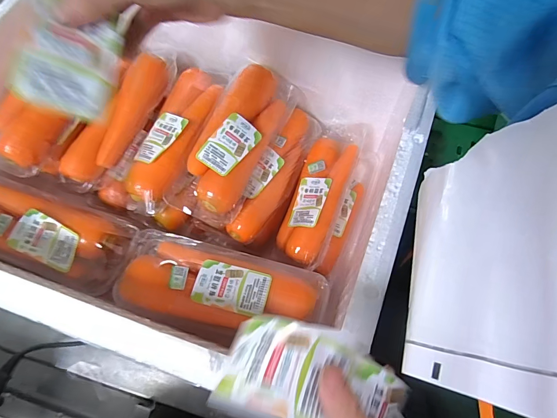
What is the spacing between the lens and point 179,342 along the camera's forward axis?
11.87 inches

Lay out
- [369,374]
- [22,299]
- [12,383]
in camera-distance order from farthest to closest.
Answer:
[12,383] → [22,299] → [369,374]

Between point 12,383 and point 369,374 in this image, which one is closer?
point 369,374

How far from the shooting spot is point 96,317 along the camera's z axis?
1.030 feet

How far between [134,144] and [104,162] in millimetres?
46

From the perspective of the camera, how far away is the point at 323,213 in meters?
0.47

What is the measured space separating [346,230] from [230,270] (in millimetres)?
200

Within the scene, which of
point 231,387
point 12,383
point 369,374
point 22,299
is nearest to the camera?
point 231,387

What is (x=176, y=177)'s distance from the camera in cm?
48.0

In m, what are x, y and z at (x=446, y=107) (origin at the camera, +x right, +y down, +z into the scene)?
(0.167, -0.101, 0.336)

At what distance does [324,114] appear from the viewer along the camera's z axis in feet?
1.81

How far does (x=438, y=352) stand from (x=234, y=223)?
14.15 inches

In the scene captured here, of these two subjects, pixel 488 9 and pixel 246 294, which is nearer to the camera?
pixel 488 9

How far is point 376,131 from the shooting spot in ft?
1.75

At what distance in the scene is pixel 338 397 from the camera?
199mm

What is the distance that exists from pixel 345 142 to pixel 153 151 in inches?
11.35

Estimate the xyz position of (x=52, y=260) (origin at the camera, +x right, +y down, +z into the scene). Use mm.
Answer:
(-256, 59, 426)

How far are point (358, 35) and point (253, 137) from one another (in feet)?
0.66

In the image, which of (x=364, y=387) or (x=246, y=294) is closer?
(x=364, y=387)

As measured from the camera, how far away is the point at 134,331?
0.31 m

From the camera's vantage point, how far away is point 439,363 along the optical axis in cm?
11.2

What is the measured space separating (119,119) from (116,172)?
0.07m

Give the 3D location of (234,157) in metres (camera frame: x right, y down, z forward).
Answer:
(-0.053, -0.065, 0.446)
